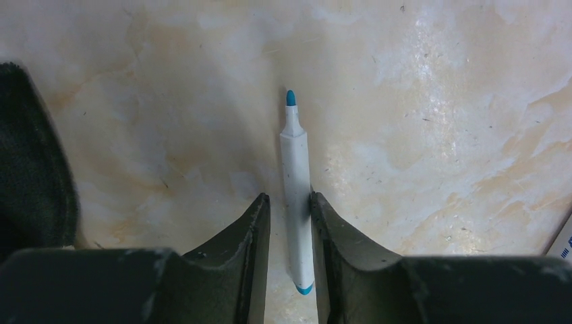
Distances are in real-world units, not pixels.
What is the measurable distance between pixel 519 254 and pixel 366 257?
157mm

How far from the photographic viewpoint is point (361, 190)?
0.153 meters

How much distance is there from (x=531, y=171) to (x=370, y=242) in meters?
0.124

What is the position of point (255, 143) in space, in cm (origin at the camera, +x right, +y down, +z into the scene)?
(-1.7, -0.9, 14.2)

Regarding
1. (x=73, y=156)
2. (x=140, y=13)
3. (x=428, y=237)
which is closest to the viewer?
(x=140, y=13)

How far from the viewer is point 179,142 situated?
141 mm

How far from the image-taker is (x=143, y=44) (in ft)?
0.410

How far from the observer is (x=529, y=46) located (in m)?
0.129

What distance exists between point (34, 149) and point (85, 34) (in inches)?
2.26

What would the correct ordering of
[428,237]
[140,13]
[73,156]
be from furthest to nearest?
[428,237] > [73,156] > [140,13]

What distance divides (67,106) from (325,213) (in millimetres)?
127

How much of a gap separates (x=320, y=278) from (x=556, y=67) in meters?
0.144

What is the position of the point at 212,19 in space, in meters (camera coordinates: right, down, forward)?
(-0.033, -0.060, 0.122)

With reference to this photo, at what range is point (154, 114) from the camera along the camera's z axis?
136 mm

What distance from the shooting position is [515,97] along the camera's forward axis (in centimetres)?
13.7

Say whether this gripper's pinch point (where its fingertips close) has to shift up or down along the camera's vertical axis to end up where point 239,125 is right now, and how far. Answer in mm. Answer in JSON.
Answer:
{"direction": "up", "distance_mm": 36}

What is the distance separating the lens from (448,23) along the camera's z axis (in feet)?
0.411

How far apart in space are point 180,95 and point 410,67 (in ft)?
0.346

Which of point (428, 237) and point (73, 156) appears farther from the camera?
point (428, 237)

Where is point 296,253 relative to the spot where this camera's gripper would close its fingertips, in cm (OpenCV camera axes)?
(0.3, 3.1, 1.0)

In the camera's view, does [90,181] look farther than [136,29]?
Yes

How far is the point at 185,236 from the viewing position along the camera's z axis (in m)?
0.160

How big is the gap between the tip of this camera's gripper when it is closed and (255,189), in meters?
0.019

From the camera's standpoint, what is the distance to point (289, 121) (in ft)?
0.437

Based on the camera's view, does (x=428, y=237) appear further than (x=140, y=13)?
Yes

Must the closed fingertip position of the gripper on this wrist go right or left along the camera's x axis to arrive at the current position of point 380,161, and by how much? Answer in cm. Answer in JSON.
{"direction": "right", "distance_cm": 4.5}

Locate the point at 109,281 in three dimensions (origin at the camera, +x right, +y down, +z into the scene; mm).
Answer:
(-20, 13, 32)
